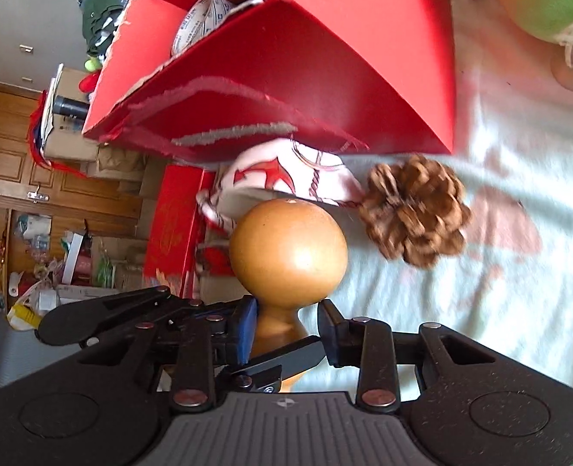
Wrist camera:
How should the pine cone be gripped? Gently, so its scales don't snap
What's the depth of the spot at pixel (x=90, y=10) in this frame? Tell me briefly. The depth is 53.1 cm.
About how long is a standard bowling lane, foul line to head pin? About 18 metres (60 feet)
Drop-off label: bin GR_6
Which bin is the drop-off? Bin GR_6
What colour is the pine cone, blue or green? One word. Brown
Need depth of the spot at pixel (x=415, y=146) from the camera. Tell me briefly. Looks like 15.5 cm.
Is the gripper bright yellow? No, it's black
Order the spot at pixel (x=147, y=351) and the spot near (x=523, y=291) by distance to the camera: which is closest? Tell me briefly. The spot at pixel (x=147, y=351), I think.
